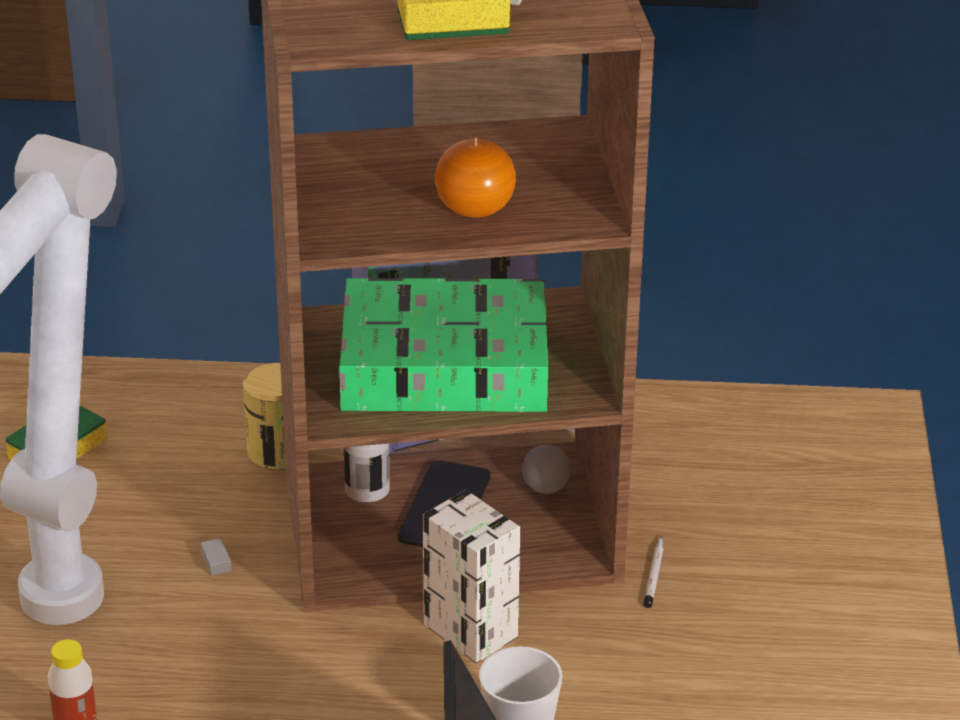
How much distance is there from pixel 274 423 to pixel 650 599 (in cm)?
49.5

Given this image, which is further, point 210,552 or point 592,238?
point 210,552

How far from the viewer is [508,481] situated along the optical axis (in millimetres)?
2829

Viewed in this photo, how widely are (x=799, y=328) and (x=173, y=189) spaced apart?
4.190 ft

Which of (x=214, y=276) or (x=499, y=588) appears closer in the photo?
(x=499, y=588)

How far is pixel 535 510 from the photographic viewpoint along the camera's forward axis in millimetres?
2786

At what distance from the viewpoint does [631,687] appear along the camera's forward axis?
2565mm

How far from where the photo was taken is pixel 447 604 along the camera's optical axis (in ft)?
8.491

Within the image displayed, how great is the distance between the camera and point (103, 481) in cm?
284.5

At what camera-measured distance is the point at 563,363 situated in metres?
2.637

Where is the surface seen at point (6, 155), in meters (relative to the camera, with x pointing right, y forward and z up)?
(-0.957, 4.848, 0.413)

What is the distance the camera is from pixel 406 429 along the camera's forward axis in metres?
2.538

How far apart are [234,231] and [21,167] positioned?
2.204 meters

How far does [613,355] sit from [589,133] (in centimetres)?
24.2

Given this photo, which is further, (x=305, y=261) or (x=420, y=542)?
(x=420, y=542)

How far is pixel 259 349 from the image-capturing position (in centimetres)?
430.7

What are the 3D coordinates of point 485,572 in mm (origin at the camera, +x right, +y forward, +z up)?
(6, 2528, -224)
